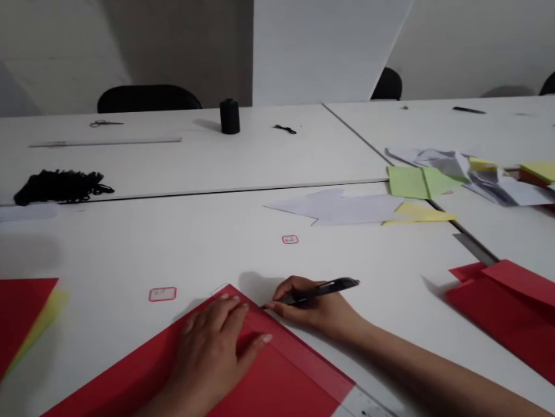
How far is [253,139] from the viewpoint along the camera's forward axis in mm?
730

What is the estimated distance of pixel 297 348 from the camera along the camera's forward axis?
0.29m

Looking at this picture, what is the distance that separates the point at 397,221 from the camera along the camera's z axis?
50.4 cm

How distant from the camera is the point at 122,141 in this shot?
0.67 metres

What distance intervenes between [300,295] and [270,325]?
7.9cm

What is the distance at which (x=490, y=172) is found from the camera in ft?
1.99

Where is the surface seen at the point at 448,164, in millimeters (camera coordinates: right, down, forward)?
(388, -132, 639)

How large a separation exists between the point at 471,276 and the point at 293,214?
0.30m

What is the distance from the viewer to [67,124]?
0.74 meters

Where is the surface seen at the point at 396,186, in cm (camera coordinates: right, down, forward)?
(25.8, -5.9, 59.0)

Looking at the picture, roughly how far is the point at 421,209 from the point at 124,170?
662 mm

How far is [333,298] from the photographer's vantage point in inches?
11.34

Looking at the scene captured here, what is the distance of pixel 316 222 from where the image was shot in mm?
484

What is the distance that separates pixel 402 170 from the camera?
0.63 m

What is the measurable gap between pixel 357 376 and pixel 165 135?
80.3 cm

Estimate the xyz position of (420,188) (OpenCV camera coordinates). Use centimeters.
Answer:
(30.8, -5.3, 59.2)

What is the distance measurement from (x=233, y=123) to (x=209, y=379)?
2.457 feet
